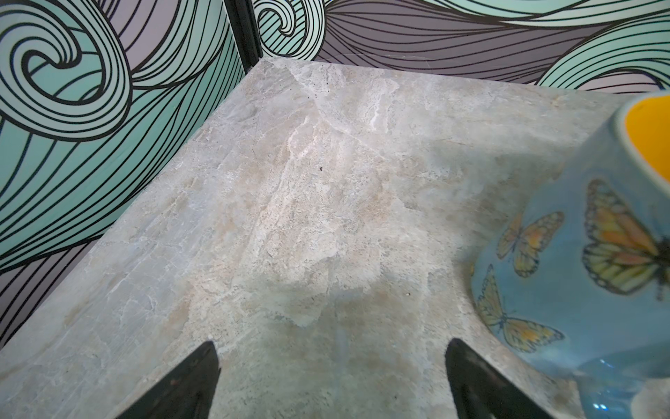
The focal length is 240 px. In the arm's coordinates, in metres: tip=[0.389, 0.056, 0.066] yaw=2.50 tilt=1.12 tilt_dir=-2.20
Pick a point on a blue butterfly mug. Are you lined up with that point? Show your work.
Blue butterfly mug: pixel (580, 254)
Going straight down, the gripper lands at: (335, 366)
Error right in the picture: about 0.096 m
Error up in the picture: about 0.025 m
Picture right, in the arm's axes = (cos(yaw), sin(yaw)) = (cos(2.50), sin(2.50)) = (-0.801, 0.598)
Picture up, in the arm's axes = (-sin(yaw), cos(yaw)) = (-0.598, -0.801)
Move = error right * picture right + error up * picture up = 0.096 * (-0.801, 0.598) + 0.025 * (-0.598, -0.801) = (-0.092, 0.037) m
Target = tip + move = (0.389, 0.056) + (-0.092, 0.037) = (0.297, 0.093) m
Distance to move = sqrt((-0.092)^2 + 0.037^2) = 0.099 m
Lined up (within 0.02 m)? 0.099 >= 0.02, so no
